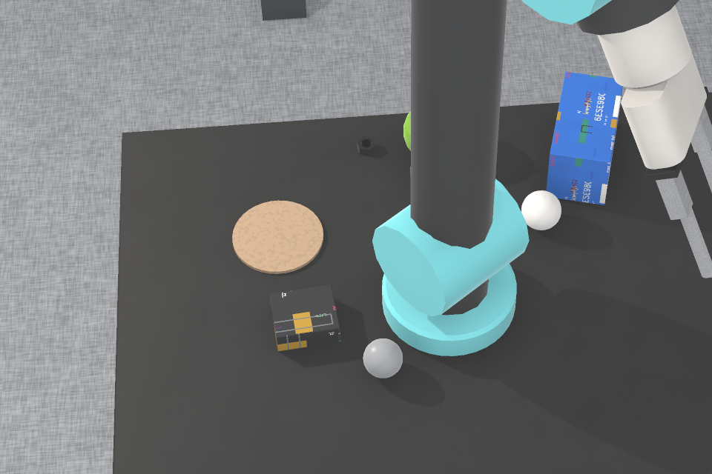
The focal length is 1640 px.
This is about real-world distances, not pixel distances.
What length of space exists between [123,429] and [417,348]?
12.06 inches

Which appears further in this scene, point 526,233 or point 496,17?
point 526,233

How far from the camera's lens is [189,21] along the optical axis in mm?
3165

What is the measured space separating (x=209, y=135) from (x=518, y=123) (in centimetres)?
35.1

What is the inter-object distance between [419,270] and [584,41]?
161.9cm

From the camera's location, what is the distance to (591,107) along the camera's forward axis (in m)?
1.776

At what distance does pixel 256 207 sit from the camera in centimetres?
179.0

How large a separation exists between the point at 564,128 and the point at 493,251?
0.232 meters

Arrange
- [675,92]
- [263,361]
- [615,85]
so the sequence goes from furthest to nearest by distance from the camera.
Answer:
[615,85]
[263,361]
[675,92]

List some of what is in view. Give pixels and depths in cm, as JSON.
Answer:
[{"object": "box", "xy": [584, 138], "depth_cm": 174.9}, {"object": "ball", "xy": [541, 209], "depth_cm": 173.2}]

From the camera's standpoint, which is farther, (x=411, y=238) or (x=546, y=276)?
(x=546, y=276)

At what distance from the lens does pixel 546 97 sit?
301.4cm

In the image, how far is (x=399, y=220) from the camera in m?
1.585

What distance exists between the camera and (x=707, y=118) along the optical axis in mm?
1259

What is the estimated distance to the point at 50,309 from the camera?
2742 millimetres

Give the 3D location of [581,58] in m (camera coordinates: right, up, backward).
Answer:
(0.423, 0.337, -3.075)

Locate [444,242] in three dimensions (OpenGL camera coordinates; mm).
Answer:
(85, -5, -1563)

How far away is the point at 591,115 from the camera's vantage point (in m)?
1.769
